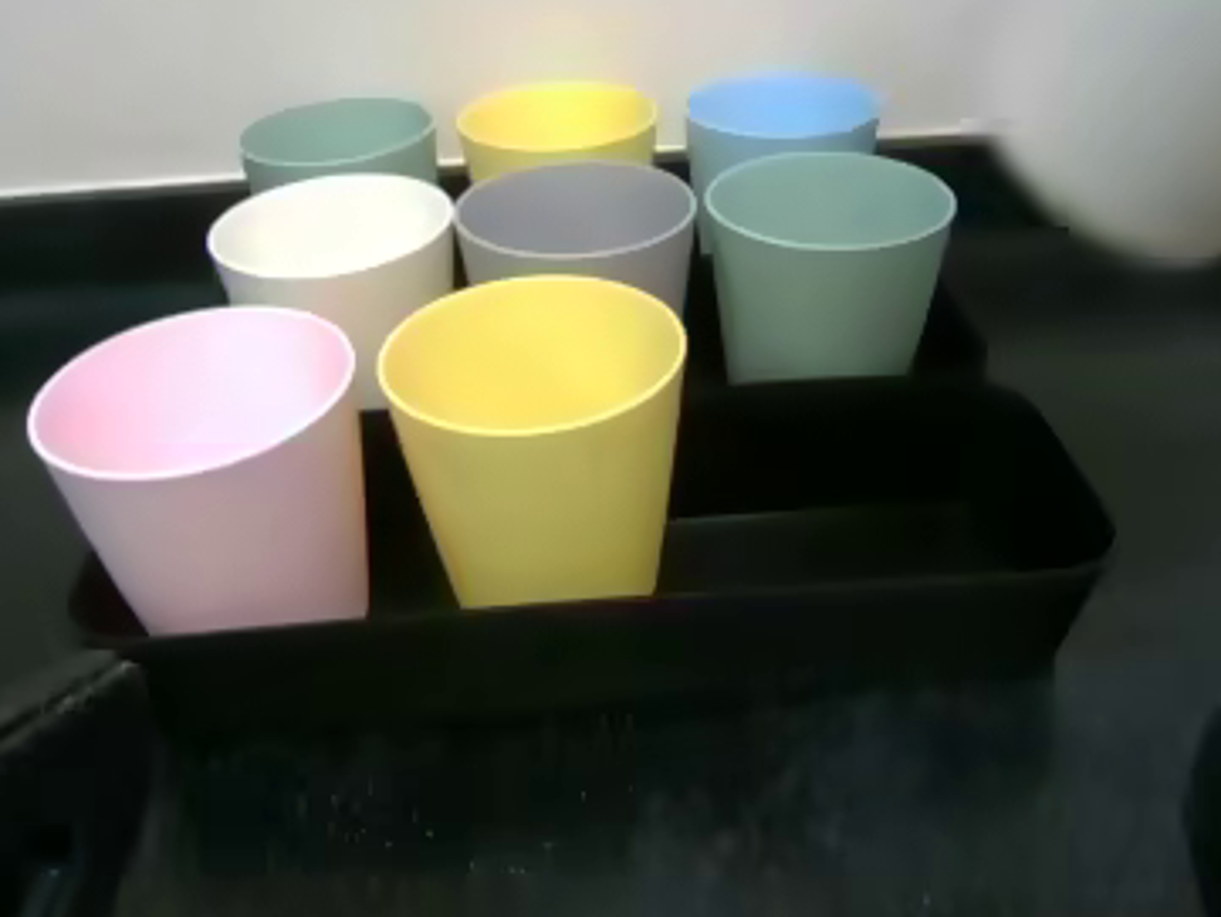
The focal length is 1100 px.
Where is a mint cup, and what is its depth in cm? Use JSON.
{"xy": [826, 218], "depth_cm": 36.6}
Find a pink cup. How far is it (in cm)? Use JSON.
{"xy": [197, 417], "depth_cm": 28.5}
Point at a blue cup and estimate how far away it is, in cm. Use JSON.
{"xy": [813, 99], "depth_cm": 44.3}
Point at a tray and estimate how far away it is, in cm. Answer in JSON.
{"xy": [887, 522], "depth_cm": 33.6}
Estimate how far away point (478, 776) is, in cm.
26.7
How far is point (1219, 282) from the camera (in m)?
0.47
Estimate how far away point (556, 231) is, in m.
0.35
